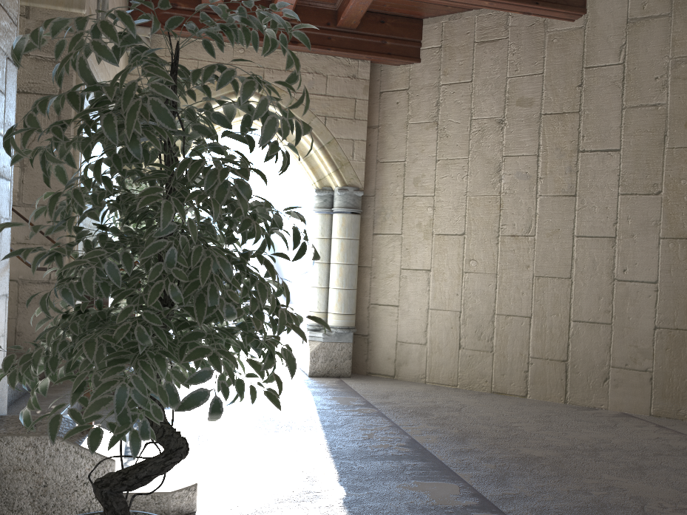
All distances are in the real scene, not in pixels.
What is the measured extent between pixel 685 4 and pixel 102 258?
5047mm

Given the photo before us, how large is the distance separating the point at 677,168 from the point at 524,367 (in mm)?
1939

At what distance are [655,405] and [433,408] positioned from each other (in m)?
1.70

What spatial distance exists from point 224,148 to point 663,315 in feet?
13.8

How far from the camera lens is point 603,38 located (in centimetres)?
526

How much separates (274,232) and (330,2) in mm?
4728

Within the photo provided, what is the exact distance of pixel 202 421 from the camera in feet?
13.2

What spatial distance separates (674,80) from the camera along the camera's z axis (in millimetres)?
4965

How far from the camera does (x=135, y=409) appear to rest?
56.3 inches

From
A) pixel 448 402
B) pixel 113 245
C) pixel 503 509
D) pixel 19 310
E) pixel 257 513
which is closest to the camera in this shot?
pixel 113 245

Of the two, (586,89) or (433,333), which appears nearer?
(586,89)

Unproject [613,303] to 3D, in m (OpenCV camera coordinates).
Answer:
(2.11, 0.36, 5.10)

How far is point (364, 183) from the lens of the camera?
636 cm

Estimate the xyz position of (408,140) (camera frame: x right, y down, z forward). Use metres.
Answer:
(0.60, -1.09, 6.13)

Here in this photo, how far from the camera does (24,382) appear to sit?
62.6 inches

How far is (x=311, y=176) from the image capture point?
620 cm

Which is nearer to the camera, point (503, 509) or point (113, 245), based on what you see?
point (113, 245)

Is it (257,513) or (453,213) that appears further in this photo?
(453,213)

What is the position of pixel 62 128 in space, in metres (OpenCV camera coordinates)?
(-0.58, -0.27, 1.38)

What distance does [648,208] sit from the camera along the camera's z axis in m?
5.01

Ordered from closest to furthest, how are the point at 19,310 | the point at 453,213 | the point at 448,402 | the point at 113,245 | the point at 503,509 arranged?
the point at 113,245 < the point at 503,509 < the point at 19,310 < the point at 448,402 < the point at 453,213

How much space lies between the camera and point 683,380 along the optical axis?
15.8 ft

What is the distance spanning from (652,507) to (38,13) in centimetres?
395
